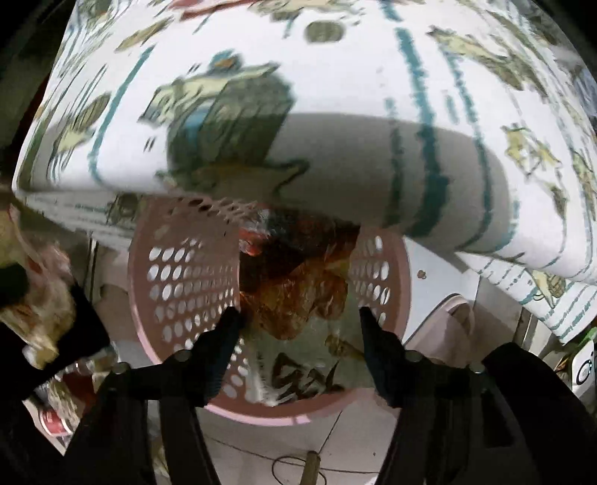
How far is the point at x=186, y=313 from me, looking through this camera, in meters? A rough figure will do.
0.23 meters
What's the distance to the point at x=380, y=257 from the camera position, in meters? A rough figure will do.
0.19 meters
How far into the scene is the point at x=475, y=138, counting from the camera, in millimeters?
43 millimeters
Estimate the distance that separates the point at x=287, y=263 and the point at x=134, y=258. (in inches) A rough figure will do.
6 inches
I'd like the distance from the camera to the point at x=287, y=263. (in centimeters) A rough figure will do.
12 centimeters
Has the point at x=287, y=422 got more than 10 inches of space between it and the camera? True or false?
false
